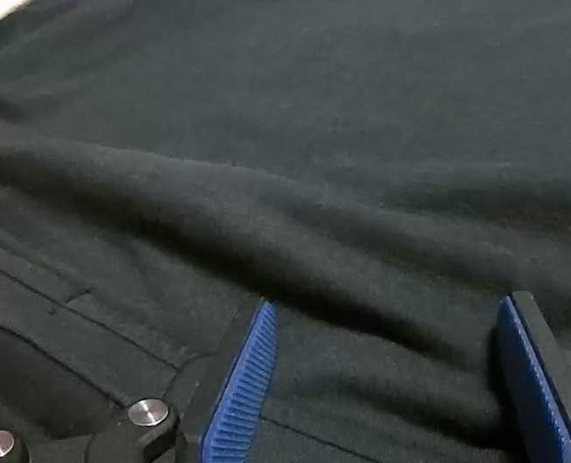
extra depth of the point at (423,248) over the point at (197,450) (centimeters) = 4.8
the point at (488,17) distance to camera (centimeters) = 20.4
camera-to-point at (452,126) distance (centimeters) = 16.1
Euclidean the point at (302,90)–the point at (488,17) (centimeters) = 9.0
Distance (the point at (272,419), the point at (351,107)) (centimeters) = 11.0
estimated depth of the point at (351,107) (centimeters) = 17.8
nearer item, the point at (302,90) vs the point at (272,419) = point at (272,419)
